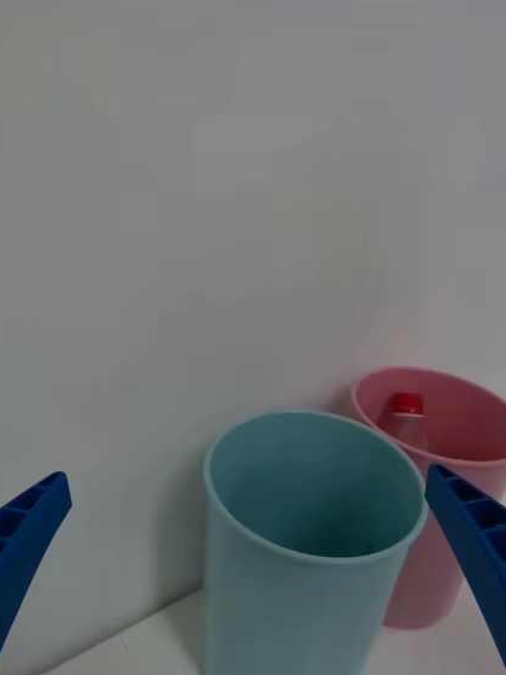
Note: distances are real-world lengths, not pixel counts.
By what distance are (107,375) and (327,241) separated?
214mm

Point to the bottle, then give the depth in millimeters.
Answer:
[405, 421], 492 millimeters

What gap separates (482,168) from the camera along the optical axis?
1.683 feet

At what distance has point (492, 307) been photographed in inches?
25.25

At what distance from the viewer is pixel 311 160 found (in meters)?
0.373

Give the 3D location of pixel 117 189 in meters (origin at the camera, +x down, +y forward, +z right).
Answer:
(-0.092, 0.296, -0.084)

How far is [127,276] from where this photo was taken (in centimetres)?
31.9

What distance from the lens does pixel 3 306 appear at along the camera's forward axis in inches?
11.04

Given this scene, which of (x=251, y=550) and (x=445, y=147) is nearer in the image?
(x=251, y=550)

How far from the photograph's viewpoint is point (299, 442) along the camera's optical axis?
0.424 metres

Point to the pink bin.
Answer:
[487, 473]

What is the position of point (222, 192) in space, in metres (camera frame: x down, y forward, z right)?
(-0.103, 0.338, -0.022)

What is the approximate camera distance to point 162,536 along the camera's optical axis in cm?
43.8

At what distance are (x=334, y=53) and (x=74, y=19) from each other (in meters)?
0.190

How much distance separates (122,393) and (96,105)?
19.2 cm

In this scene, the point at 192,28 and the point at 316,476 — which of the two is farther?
the point at 316,476

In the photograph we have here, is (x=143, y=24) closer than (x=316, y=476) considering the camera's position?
Yes

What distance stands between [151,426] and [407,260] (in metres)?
0.305

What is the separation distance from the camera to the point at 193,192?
325mm
